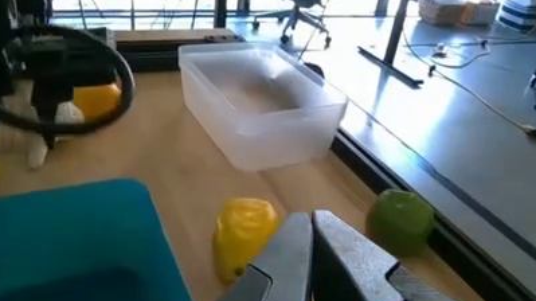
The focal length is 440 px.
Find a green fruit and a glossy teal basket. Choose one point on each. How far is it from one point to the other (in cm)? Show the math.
Green fruit: at (399, 219), depth ≈ 33.6 cm
Glossy teal basket: at (54, 254), depth ≈ 27.5 cm
Difference in the image plane ≈ 23.6 cm
Depth difference = 33.6 - 27.5 = 6.1 cm
Total distance = √(difference in the image plane² + depth difference²) = √(23.6² + 6.1²) = 24.4 cm
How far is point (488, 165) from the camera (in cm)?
226.5
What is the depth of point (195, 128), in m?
0.482
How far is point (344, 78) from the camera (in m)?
3.083
